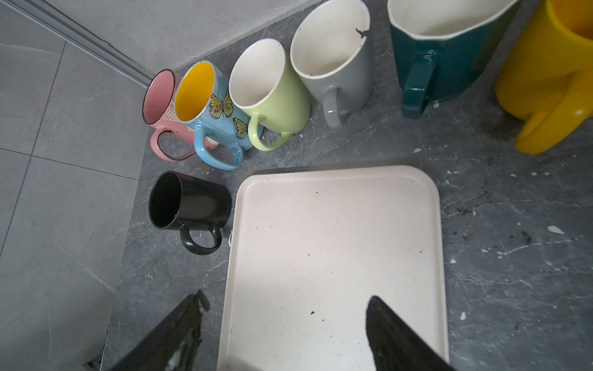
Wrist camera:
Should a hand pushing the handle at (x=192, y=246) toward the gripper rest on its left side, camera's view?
Yes
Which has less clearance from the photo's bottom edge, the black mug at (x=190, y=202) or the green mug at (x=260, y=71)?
The black mug
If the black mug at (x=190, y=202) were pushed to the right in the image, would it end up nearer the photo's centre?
Yes
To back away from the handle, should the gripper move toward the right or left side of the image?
Right
